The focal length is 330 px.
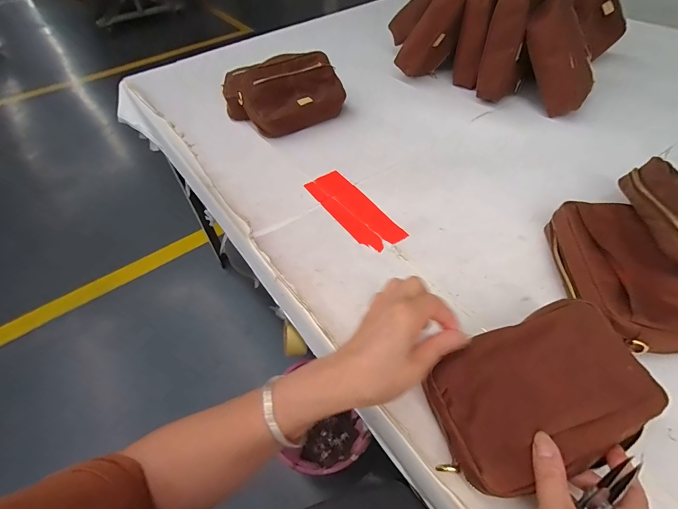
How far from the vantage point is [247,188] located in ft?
1.82

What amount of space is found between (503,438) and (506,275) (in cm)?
22.8

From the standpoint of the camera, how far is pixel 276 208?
0.53 metres

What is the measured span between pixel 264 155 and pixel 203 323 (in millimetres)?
1166

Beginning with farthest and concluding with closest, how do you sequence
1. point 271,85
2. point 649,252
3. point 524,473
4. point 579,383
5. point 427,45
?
1. point 427,45
2. point 271,85
3. point 649,252
4. point 579,383
5. point 524,473

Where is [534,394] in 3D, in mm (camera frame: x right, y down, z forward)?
(173, 124, 295)

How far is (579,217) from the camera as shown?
448 millimetres

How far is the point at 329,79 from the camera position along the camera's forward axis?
0.69 meters

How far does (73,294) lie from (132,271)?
262 millimetres

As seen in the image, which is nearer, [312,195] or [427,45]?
[312,195]

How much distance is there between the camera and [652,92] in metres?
0.82

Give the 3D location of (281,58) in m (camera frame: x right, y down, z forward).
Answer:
(-0.118, -0.401, 0.684)

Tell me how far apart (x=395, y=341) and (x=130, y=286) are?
1.53 m

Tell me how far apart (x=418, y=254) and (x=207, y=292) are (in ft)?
4.09

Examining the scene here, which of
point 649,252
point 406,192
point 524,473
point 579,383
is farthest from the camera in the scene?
point 406,192

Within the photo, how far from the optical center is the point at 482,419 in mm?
288

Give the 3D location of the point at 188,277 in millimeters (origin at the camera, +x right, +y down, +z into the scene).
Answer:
(-669, 100, 1466)

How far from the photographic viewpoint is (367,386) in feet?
0.81

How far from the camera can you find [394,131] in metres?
0.63

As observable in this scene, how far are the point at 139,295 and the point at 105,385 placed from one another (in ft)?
1.52

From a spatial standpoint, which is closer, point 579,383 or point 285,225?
point 579,383

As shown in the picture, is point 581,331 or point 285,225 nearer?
point 581,331

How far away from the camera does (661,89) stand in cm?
81.5
